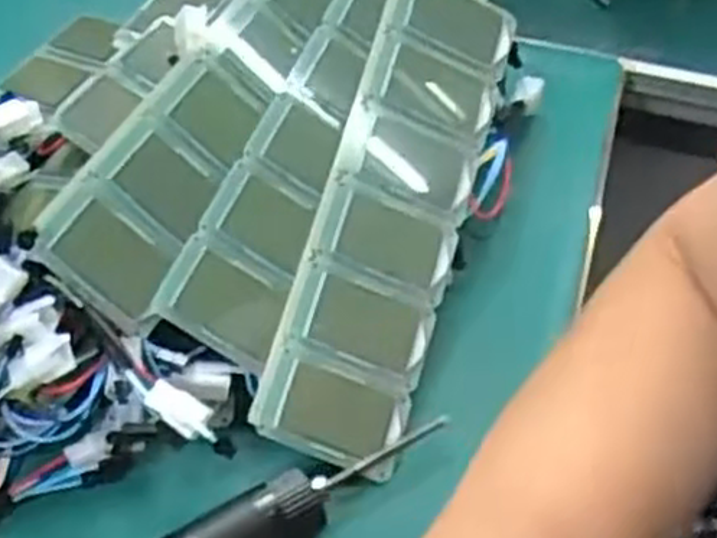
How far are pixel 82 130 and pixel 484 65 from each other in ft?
0.781

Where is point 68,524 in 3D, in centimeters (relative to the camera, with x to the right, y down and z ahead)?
(-14.7, 13.0, 51.0)

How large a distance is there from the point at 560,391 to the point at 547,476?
0.034 metres

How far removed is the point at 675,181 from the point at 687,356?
1.569ft

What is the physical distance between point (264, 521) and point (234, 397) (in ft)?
0.251

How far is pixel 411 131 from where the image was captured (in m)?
0.594

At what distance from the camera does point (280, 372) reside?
0.523 m

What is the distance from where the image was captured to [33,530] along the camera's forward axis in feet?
1.658

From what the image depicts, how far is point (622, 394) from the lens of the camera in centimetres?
33.0

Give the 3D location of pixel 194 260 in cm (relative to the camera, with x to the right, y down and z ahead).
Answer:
(-8.5, -0.4, 52.5)

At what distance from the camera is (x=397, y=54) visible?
59.7cm

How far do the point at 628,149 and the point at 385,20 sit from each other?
263mm

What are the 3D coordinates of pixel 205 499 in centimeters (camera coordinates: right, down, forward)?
(-7.9, 11.9, 52.4)

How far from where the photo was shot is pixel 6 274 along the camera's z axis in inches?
18.97

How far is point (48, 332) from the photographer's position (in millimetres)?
485

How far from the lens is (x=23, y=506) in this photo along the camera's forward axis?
507 mm

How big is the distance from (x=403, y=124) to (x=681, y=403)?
30.2 cm

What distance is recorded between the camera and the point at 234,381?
20.79 inches
